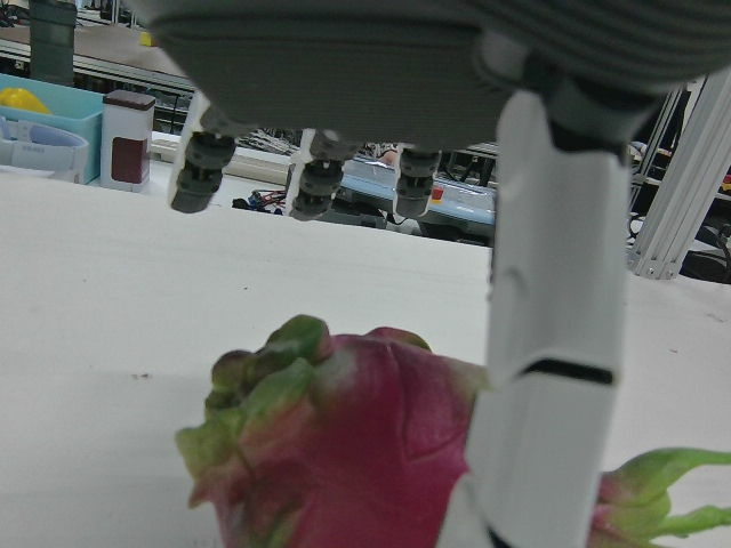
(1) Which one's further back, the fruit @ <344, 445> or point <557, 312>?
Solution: The fruit @ <344, 445>.
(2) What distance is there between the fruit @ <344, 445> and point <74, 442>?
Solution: 16.9 centimeters.
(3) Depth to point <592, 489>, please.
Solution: 6.7 centimeters.
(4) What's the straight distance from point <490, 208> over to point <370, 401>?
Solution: 69.6 centimeters.
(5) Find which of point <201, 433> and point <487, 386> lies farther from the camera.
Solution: Point <201, 433>.
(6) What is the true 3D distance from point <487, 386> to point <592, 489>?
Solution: 1.8 centimeters.
